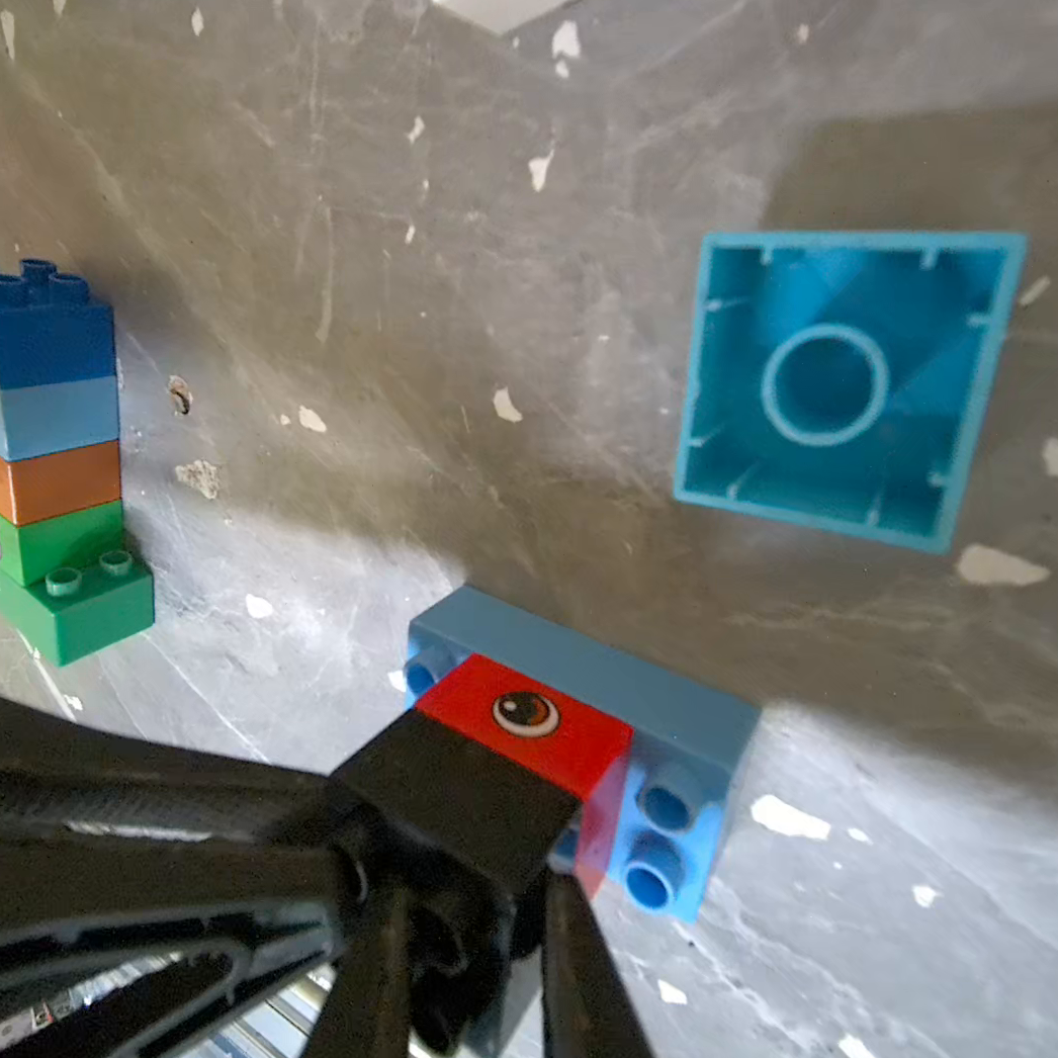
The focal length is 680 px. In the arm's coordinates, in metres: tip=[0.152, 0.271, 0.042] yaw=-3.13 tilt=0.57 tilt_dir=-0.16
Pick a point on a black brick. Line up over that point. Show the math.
Black brick: at (460, 808)
Going straight down, the gripper lands at: (467, 913)
Offset right in the image ≈ -0.002 m
Offset up in the image ≈ 0.016 m
Image right, in the arm's axes = (cos(yaw), sin(yaw)) = (cos(-3.13), sin(-3.13)) = (-1.000, -0.012)
Image up, in the arm's axes = (-sin(yaw), cos(yaw)) = (0.012, -1.000)
Move = offset right · image right + offset up · image up = -0.002 · (-1.000, -0.012) + 0.016 · (0.012, -1.000) = (0.002, -0.016) m
New position = tip + move = (0.152, 0.271) + (0.002, -0.016) = (0.154, 0.255) m
Distance to move = √(0.002² + (-0.016)²) = 0.016 m
Lined up before moving (within 0.02 m)? 0.016 < 0.02, so yes
